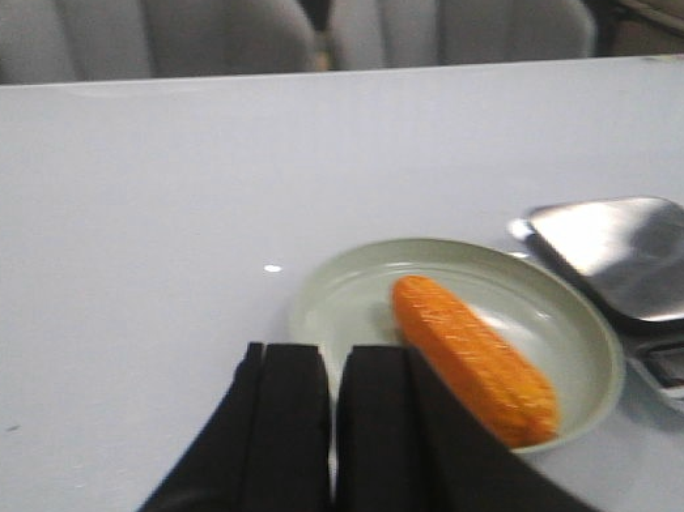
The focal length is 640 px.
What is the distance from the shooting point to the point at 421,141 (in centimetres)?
70.3

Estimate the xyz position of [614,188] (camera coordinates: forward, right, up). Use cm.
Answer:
(62.6, 26.4, 6.5)

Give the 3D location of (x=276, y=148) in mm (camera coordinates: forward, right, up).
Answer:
(678, -70, 115)

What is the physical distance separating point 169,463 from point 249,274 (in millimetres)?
171

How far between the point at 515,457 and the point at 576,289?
0.39 metres

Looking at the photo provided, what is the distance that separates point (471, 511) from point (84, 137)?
0.69 meters

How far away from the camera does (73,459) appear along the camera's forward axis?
346mm

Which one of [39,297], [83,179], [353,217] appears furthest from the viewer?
[83,179]

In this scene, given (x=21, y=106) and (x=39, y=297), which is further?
(x=21, y=106)

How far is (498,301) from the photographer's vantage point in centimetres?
45.7

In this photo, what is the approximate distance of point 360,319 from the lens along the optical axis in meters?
0.43

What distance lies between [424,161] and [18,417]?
44.2 cm

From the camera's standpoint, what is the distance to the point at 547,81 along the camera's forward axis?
882 mm

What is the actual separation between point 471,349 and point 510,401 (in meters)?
0.04

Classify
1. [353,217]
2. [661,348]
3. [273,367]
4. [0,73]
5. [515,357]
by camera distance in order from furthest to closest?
[0,73] > [353,217] > [661,348] > [515,357] > [273,367]

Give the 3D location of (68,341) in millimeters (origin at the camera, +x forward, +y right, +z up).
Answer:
(421, -178, -56)

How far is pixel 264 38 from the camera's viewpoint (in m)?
1.05

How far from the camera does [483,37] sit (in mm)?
1207

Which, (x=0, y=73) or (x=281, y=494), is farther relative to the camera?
(x=0, y=73)

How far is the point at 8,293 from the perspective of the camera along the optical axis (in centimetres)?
46.0

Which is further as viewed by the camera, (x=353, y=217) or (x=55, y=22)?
(x=55, y=22)

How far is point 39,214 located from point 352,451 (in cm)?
53.6

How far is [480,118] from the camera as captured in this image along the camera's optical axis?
766mm
